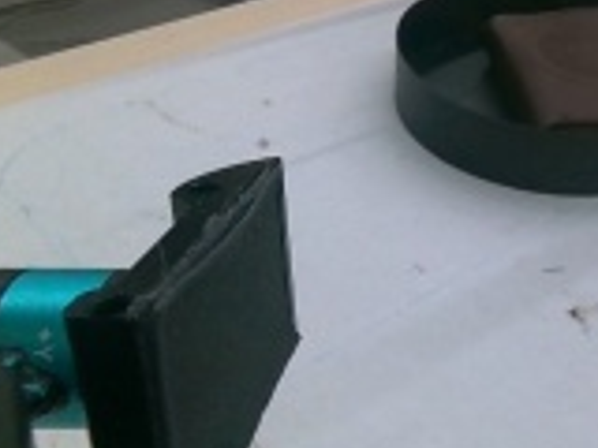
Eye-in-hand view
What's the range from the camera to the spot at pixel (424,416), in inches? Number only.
9.4
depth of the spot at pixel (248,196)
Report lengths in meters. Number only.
0.095
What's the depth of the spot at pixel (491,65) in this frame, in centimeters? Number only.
39.4
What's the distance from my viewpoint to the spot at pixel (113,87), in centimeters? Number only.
40.3
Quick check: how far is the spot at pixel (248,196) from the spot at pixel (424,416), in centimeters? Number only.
16.2
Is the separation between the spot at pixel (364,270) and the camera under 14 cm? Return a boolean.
False
